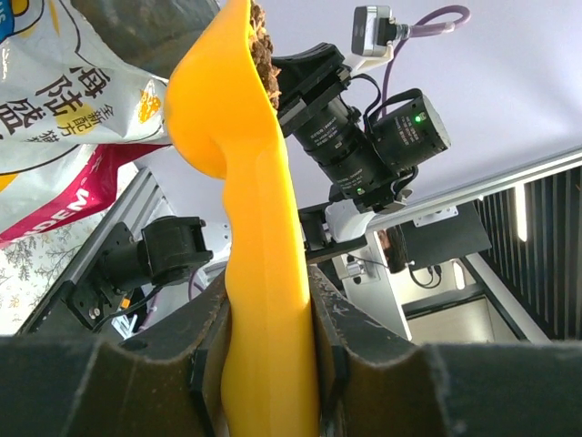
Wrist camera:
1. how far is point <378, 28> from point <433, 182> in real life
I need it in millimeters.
About 559 mm.
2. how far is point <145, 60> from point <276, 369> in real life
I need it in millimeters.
About 350 mm.
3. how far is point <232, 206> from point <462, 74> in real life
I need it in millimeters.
About 749 mm.
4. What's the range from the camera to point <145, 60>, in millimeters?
About 361 mm.
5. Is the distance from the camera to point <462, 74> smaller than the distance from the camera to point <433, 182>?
Yes.
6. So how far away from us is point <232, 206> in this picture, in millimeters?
About 122 mm.
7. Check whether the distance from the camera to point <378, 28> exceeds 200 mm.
Yes.
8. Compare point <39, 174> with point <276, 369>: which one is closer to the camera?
Point <276, 369>.
